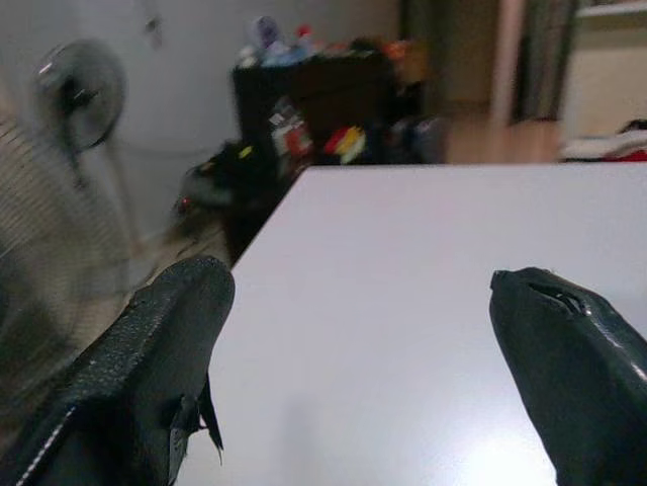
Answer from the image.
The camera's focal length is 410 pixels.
Question: What's the depth to the surface at (x=225, y=289)? Measure in m. Digits only.
Answer: 0.097

Question: From the camera's point of view, is the surface at (x=205, y=358) more than 0.04 meters away?
Answer: yes

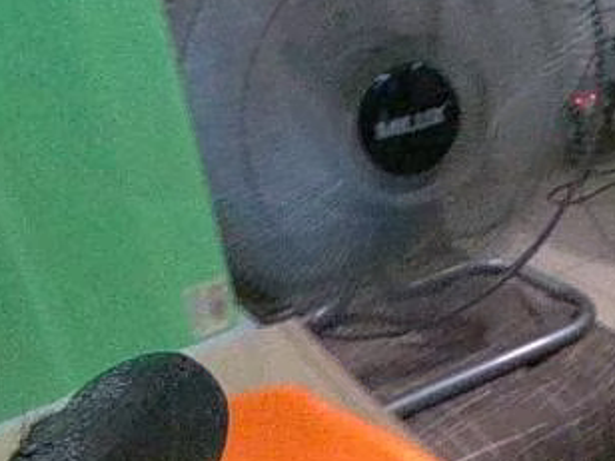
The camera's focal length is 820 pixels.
Question: What's the depth to the surface at (x=268, y=52)? Measure in m. Digits only.
Answer: 0.647

Question: From the camera's point of view, is the surface at (x=44, y=36) more than 0.5 meters away?
Answer: no

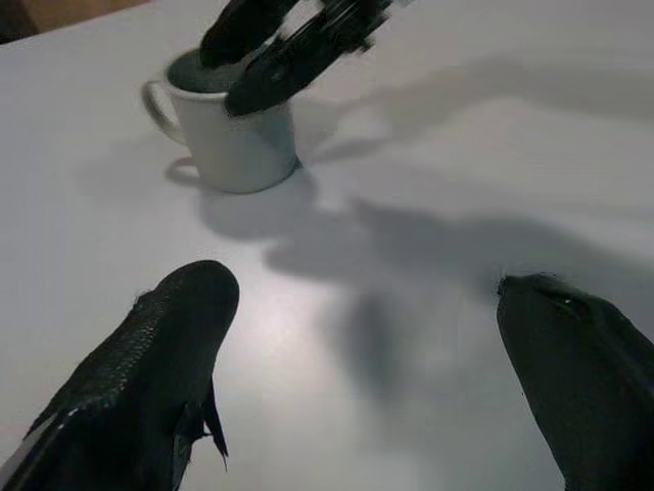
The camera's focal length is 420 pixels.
Question: What's the depth to the surface at (x=272, y=385)? Measure in m. Digits only.
Answer: 0.205

Question: From the camera's point of view, is the surface at (x=170, y=476) more than 0.2 meters away?
Answer: no

